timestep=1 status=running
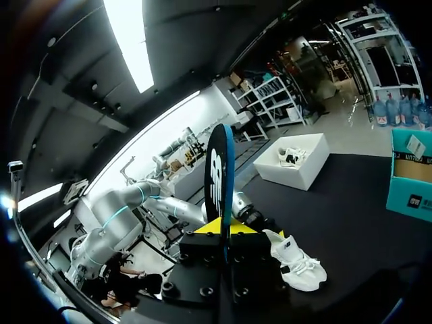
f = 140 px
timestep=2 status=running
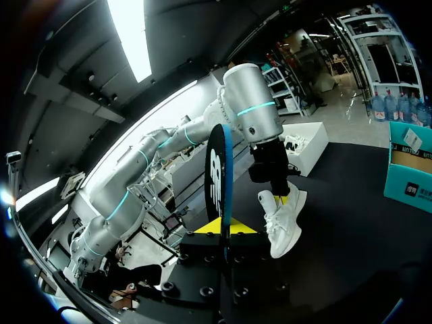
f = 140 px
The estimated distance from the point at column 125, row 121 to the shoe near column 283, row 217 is 5.14 meters.
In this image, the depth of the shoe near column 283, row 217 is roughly 0.36 meters.
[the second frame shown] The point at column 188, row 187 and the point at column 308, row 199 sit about 1.23 meters from each other.
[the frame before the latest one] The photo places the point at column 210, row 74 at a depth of 4.53 meters.
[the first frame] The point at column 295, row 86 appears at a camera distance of 2.74 meters.
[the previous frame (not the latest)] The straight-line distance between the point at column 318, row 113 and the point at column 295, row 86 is 0.97 meters.
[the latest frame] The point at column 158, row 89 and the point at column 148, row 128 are 1.39 meters apart.
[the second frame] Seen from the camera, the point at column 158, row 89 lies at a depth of 3.89 meters.
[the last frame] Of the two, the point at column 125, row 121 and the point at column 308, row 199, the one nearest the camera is the point at column 308, row 199.
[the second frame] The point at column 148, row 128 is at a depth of 4.08 meters.
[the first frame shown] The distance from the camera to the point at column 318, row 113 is 2.96 meters.
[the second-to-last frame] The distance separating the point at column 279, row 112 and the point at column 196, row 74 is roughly 3.29 meters.
